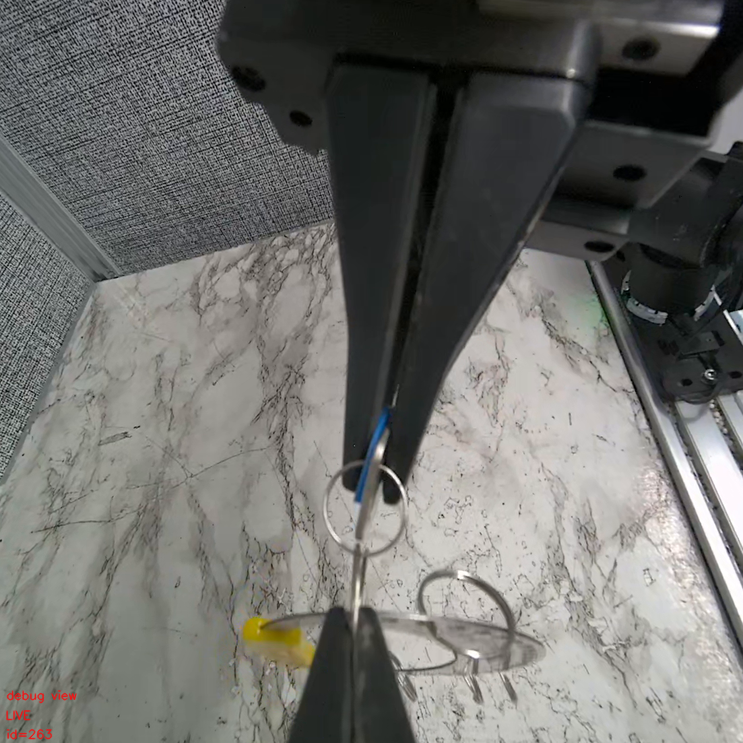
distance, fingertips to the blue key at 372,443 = 4cm
